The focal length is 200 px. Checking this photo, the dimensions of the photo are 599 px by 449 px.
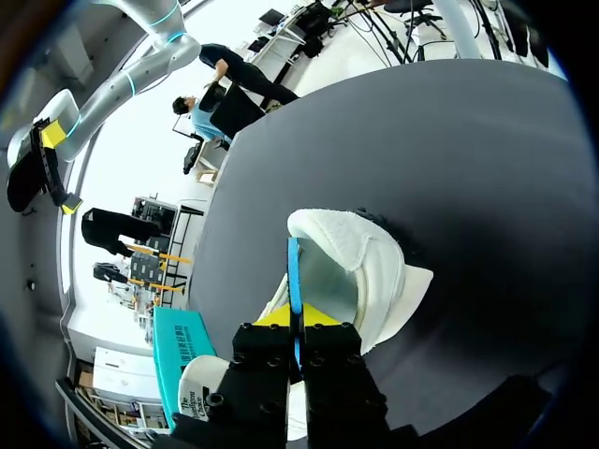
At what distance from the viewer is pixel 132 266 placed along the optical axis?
1895 mm

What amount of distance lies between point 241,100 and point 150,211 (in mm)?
1711

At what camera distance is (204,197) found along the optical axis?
2762 millimetres

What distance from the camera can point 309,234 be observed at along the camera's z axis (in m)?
0.104

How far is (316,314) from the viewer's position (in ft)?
0.322

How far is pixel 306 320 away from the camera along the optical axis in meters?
0.092

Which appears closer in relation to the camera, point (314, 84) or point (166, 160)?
point (314, 84)

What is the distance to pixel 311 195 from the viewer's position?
285 mm

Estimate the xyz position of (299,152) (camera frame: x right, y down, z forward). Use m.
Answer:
(0.002, -0.139, 0.342)

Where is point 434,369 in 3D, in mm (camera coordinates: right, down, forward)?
(117, 119, 105)

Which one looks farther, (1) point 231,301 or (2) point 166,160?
(2) point 166,160

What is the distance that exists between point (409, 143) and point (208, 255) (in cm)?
61.0

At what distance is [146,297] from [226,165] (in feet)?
10.066

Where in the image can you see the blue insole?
(295, 271)

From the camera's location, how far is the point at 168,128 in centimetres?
214.0

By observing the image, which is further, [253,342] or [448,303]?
[448,303]

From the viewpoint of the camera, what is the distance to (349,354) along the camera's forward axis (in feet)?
0.222

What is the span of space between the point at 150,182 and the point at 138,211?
0.525 m
